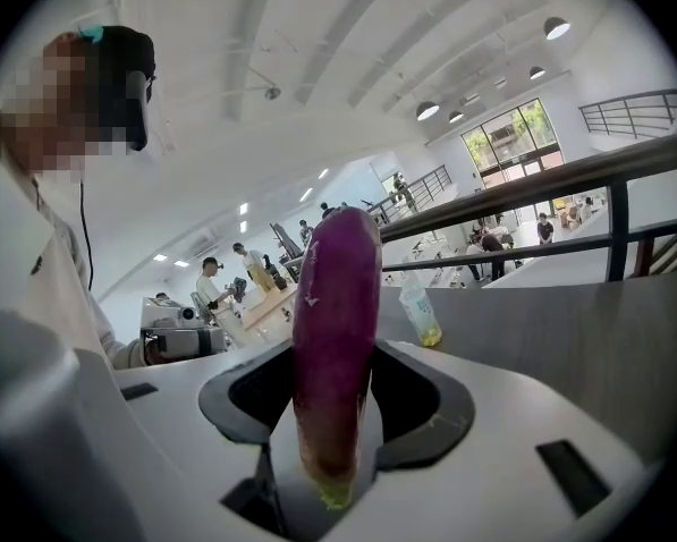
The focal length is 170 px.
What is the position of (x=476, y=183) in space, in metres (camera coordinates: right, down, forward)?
(4.682, -2.881, 4.470)

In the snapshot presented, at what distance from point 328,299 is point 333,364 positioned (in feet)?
0.10

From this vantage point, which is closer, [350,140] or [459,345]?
[459,345]

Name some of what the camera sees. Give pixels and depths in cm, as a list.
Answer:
- eggplant (337,337): 7.7 cm

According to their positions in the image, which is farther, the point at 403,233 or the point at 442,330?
the point at 403,233

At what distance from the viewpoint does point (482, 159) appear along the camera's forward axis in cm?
401.5

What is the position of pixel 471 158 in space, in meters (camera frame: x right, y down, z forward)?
(4.421, -3.649, 4.194)

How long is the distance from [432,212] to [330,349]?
2.133 ft

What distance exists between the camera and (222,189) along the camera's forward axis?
207.9 cm

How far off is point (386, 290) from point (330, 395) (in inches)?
30.57

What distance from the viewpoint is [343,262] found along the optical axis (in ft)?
0.26

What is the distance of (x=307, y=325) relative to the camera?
8.0 centimetres

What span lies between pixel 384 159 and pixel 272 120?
3.35 m

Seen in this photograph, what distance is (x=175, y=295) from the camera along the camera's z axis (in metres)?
4.83

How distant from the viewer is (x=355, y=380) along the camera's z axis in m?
0.08

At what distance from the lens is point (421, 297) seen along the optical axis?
0.37 metres

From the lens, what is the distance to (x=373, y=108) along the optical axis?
3326mm

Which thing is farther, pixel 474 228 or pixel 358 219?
pixel 474 228
